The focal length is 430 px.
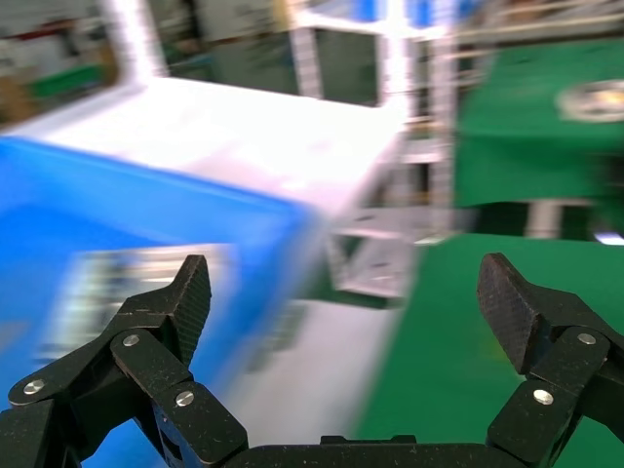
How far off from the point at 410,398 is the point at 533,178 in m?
0.94

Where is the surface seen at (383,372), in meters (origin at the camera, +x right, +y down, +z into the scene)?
(0.095, 0.185, 0.561)

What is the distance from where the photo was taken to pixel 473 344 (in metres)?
0.58

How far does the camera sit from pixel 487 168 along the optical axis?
4.107 ft

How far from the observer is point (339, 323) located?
0.76m

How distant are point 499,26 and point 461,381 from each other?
2.08 meters

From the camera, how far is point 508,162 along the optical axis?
48.02 inches

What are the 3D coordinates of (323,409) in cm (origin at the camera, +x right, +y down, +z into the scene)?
(1.7, 26.8, 64.1)

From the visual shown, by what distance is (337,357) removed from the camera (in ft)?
2.36

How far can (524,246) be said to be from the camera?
28.46 inches

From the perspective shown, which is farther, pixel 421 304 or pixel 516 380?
pixel 421 304

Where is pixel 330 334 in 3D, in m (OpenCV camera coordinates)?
(0.032, 0.178, 0.747)

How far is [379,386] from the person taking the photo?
0.54 m

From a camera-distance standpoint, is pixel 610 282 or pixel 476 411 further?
pixel 610 282

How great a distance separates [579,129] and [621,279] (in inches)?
25.49

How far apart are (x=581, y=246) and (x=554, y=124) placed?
1.915ft

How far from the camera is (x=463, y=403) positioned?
1.660 feet

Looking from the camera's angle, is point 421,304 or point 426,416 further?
point 421,304

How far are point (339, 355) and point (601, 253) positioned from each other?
1.499 ft

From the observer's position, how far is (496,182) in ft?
4.14

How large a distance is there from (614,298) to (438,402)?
31.1cm
